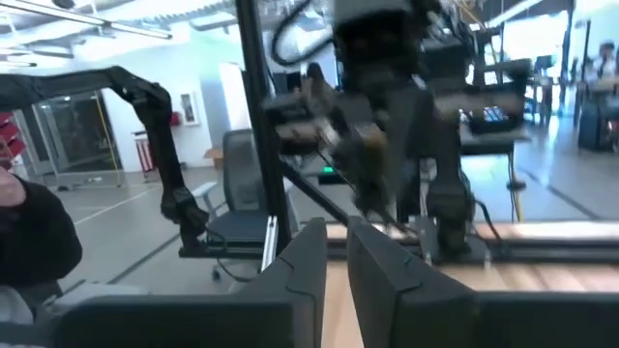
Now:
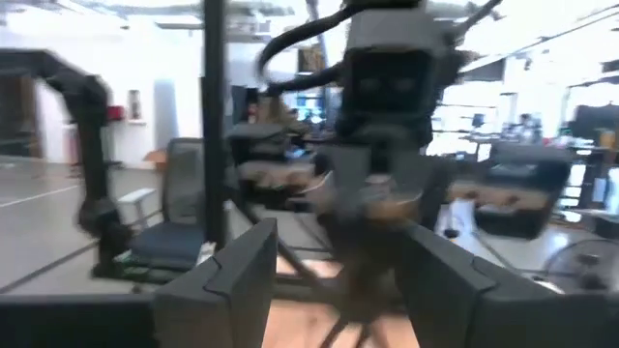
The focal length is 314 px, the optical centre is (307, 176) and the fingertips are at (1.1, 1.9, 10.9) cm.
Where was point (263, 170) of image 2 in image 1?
[294, 129]
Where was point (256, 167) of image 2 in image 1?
[289, 128]
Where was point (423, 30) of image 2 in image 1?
out of view
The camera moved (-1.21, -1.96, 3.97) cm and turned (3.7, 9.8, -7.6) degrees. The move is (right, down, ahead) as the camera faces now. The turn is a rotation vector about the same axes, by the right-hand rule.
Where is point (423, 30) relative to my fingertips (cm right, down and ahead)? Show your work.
Same point in image 1: out of view, so can't triangulate
Depth ≈ 15.6 cm
Right of the camera = (x - centre x) * depth / focal length = (423 - 307) * 15.6 / 314 = 5.8 cm
Down from the camera = (y - centre y) * depth / focal length = (30 - 176) * 15.6 / 314 = -7.3 cm
Offset = (right, down, depth) - fingertips = (5.8, -7.3, 15.6) - (1.1, 1.9, 10.9) = (4.7, -9.2, 4.7) cm
Between the fingers? no
